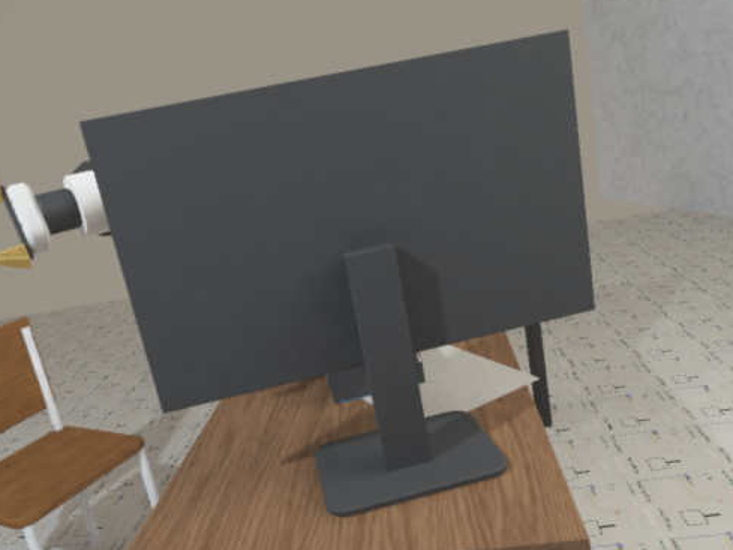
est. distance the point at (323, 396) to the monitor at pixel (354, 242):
399 mm
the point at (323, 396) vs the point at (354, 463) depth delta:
243 mm
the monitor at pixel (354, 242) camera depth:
757 mm
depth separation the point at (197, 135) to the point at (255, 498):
113 mm
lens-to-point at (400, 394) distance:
779 mm
